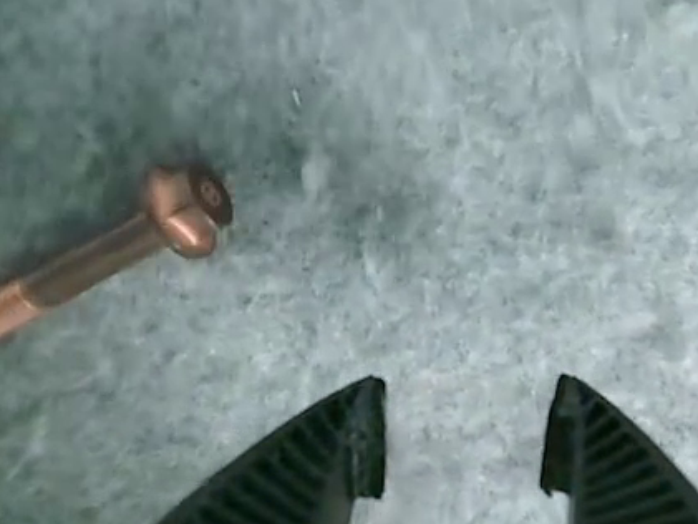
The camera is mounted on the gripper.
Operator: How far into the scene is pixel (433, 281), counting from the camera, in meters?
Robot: I'd say 0.164 meters.
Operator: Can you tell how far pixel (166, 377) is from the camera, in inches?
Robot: The depth is 7.2 inches.
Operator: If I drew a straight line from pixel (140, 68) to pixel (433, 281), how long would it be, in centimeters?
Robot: My estimate is 7.6 centimeters.
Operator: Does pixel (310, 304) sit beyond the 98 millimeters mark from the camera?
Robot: Yep.
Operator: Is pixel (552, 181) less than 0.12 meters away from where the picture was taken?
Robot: Nope.
